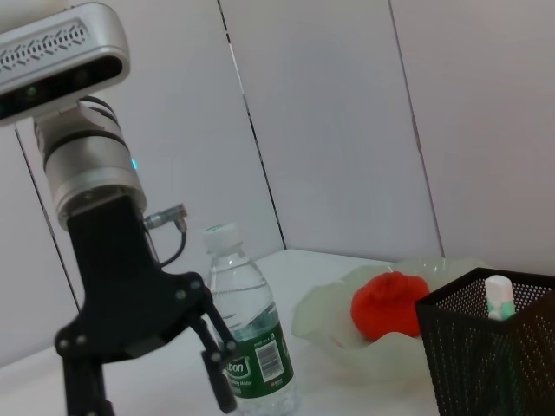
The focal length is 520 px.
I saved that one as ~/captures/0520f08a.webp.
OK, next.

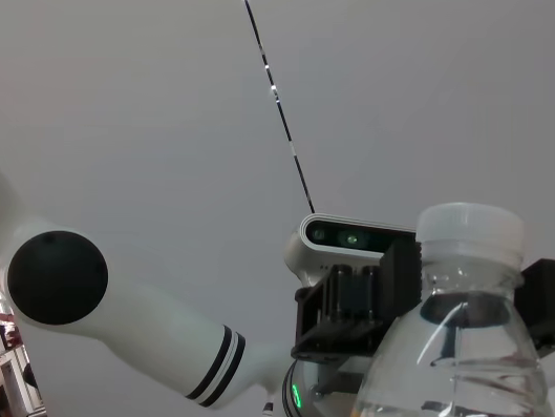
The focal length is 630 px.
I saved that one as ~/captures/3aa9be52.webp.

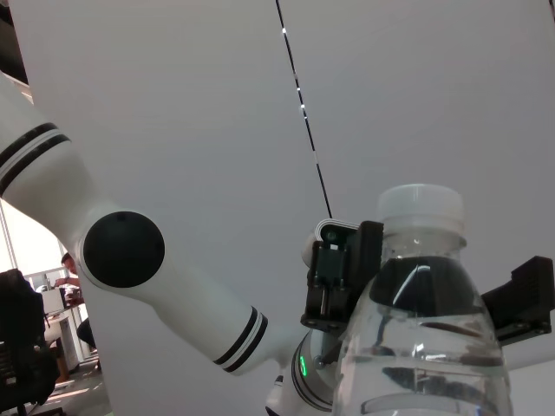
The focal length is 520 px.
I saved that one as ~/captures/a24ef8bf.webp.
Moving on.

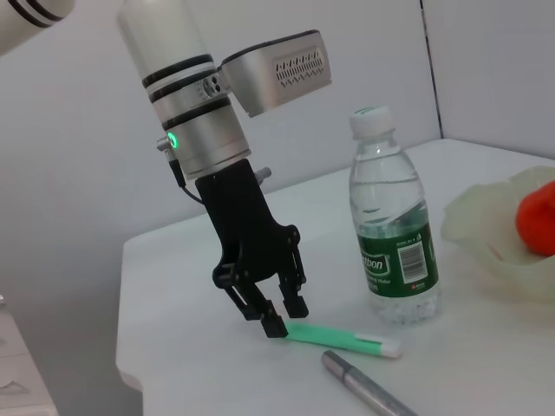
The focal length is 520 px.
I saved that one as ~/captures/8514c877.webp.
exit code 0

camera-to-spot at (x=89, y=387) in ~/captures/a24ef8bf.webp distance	368.6 cm
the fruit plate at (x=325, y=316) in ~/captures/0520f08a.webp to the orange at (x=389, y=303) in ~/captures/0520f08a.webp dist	7.3 cm
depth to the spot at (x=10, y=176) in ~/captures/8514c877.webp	79.6 cm
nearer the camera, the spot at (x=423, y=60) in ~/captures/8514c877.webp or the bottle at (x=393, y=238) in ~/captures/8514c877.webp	the bottle at (x=393, y=238) in ~/captures/8514c877.webp
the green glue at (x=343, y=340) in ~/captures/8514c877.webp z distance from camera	42.5 cm
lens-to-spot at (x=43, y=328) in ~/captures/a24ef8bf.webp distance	327.2 cm
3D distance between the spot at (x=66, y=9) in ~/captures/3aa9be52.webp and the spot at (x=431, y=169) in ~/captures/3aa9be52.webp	49.6 cm
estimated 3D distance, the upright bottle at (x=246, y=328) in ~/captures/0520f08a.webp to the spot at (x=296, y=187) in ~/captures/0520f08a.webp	54.9 cm
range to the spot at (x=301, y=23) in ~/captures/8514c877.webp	86.3 cm
